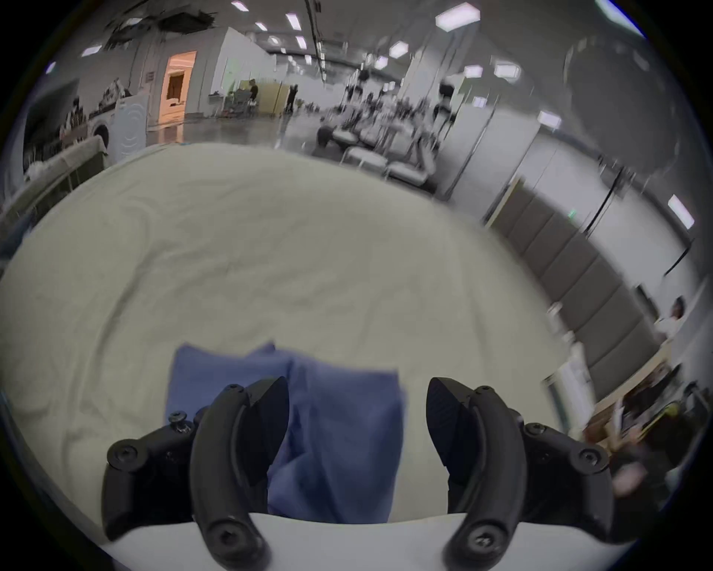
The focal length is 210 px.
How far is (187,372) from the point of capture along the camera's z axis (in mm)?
157

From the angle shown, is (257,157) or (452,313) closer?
(452,313)

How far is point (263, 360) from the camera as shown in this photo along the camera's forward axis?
0.20 meters

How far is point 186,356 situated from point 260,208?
337 millimetres

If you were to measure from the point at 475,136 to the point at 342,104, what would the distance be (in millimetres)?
2300

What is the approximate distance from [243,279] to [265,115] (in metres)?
8.40

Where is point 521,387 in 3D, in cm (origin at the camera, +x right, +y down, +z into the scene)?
(32.8, 20.2, 30.6)

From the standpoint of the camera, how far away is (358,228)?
477 millimetres

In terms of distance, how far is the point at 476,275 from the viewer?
0.55 meters

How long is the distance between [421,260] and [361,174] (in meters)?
0.62

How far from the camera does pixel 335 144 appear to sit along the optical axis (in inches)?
121.65

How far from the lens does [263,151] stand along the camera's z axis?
2.402ft

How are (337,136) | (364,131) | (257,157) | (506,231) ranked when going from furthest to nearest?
(364,131), (337,136), (506,231), (257,157)

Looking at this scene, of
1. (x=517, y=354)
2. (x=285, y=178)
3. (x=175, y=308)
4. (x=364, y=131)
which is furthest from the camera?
(x=364, y=131)

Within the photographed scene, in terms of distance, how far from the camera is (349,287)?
331 millimetres

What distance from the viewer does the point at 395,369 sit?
0.841ft

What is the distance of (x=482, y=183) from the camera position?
2425 millimetres

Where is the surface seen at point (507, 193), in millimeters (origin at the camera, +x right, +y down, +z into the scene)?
(901, -560, 978)

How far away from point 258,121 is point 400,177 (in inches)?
208.84

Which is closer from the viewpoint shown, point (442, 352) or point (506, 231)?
point (442, 352)

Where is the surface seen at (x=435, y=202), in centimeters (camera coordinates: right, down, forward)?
(41.3, -44.0, 100.8)

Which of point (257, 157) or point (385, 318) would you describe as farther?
point (257, 157)

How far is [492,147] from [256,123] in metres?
5.56
